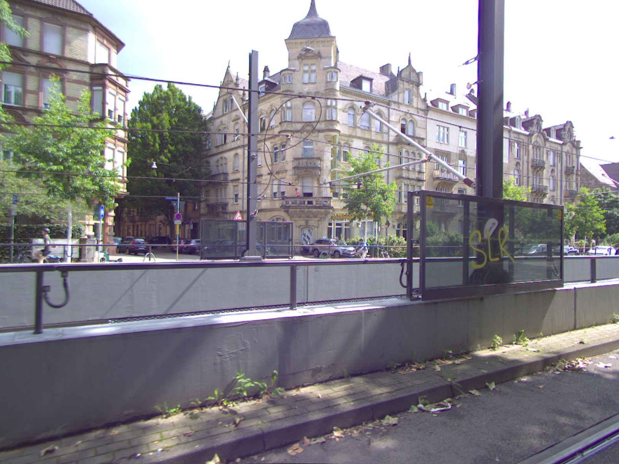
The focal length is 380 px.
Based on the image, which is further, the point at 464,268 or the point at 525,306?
the point at 525,306

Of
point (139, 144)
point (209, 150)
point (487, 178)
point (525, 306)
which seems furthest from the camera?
point (209, 150)

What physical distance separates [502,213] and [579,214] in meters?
15.7

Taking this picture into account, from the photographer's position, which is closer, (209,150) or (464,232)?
(464,232)

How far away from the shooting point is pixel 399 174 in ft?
132

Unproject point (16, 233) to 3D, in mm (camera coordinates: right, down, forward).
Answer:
(-15035, 58, 18977)

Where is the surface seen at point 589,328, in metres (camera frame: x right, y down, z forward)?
(4.33, 1.43, 6.05)

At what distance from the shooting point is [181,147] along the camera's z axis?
4089 centimetres

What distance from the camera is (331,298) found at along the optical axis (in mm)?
13399

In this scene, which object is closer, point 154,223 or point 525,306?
point 525,306

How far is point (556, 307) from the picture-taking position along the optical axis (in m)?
5.93

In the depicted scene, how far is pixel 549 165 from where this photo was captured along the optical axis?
58702 millimetres

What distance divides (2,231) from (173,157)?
25379mm

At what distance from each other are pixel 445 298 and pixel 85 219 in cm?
2712

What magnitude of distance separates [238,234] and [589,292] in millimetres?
8703

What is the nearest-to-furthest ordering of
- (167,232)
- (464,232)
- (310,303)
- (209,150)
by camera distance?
(464,232)
(310,303)
(209,150)
(167,232)

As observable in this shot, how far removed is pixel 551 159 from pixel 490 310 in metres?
64.9

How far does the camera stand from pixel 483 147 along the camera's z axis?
5.19 meters

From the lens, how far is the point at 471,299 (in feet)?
15.8

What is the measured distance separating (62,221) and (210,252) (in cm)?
1373

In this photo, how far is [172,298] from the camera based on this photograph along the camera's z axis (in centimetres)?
1044

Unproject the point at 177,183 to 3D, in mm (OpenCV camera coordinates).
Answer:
(-14268, -5081, 40736)

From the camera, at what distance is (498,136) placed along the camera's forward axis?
16.4 feet
